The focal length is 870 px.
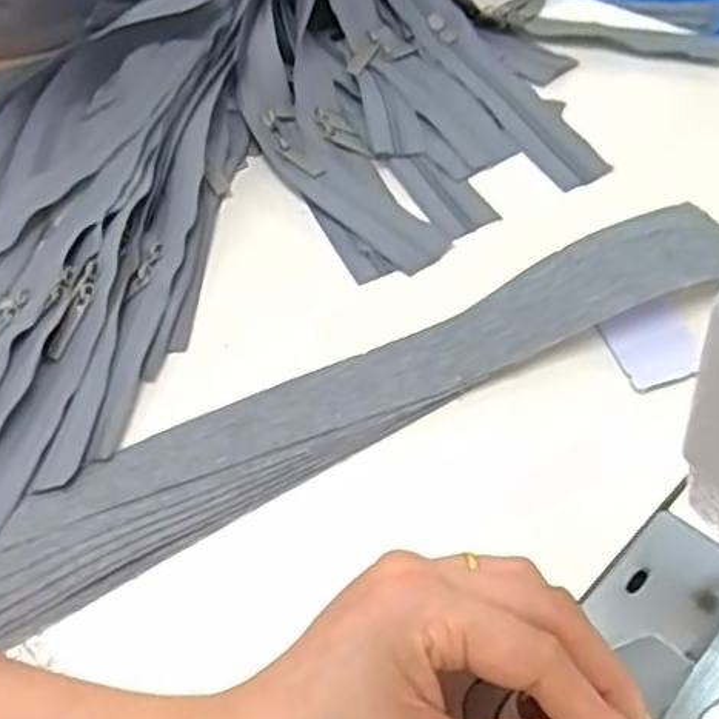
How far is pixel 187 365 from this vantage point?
417 millimetres

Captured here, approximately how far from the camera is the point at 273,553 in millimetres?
376

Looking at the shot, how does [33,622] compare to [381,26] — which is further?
[381,26]

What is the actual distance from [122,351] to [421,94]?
238mm

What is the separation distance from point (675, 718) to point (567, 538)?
0.16 meters

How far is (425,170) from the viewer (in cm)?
47.9

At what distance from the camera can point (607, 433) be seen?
40.6cm

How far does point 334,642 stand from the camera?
247 mm

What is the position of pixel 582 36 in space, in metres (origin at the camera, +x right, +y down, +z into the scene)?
(0.139, -0.201, 0.546)

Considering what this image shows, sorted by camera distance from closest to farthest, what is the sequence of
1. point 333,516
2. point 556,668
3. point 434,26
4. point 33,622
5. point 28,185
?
point 556,668
point 33,622
point 333,516
point 28,185
point 434,26

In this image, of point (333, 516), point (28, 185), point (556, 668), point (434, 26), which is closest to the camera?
point (556, 668)

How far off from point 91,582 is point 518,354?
0.20m

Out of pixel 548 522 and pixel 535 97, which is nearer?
pixel 548 522

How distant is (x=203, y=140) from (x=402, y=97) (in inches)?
4.69

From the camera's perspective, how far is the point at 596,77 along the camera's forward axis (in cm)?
51.8

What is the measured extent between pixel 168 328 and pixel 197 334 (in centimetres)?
1.4

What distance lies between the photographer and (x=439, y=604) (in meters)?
0.24

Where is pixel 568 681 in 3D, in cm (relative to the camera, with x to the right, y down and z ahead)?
(5.9, 9.1, 24.6)

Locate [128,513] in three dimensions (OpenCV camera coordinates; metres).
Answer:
(-0.094, 0.062, 0.354)

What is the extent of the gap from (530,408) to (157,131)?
10.73 inches

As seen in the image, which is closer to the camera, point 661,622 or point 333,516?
point 661,622

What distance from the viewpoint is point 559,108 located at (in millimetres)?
506

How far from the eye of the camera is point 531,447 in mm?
404
